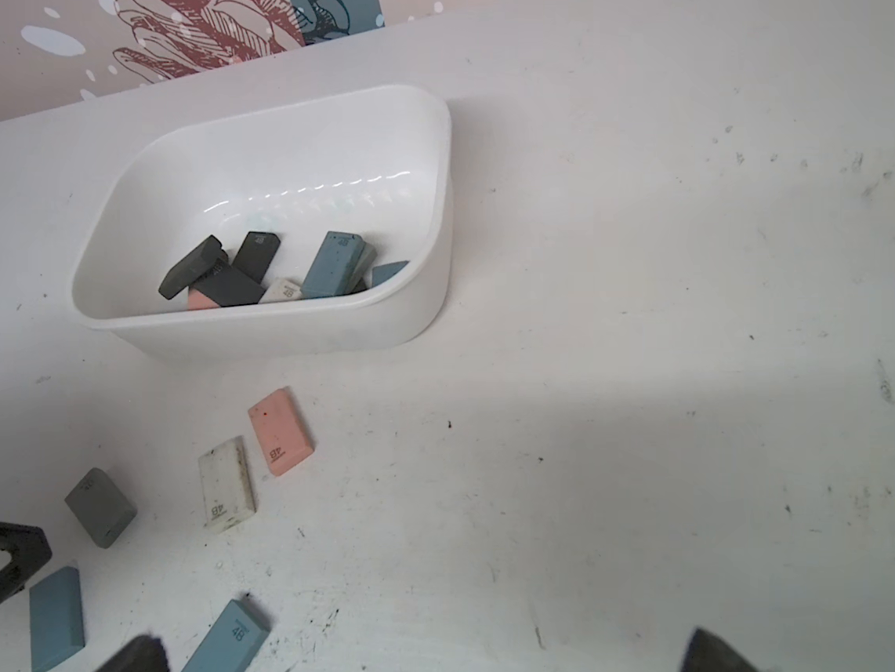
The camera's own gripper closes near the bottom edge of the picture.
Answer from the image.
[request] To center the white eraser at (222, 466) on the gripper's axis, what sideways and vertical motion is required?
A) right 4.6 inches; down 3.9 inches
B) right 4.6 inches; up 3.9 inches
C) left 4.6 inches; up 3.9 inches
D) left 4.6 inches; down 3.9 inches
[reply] D
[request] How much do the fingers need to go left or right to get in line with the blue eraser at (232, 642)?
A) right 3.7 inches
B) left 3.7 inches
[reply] B
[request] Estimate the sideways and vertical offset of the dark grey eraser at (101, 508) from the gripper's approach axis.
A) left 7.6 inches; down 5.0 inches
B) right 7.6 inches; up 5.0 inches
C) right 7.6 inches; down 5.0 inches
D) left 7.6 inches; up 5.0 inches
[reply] A
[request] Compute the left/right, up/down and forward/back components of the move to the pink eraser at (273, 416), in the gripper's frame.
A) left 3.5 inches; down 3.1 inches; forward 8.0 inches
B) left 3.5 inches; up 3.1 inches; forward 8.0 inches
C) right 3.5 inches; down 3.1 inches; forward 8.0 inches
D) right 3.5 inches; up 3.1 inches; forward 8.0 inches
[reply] A
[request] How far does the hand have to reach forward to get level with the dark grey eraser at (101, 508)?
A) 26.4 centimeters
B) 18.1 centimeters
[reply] B
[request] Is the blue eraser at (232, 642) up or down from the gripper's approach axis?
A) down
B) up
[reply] A
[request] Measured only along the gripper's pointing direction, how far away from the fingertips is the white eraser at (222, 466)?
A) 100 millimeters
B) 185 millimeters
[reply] B
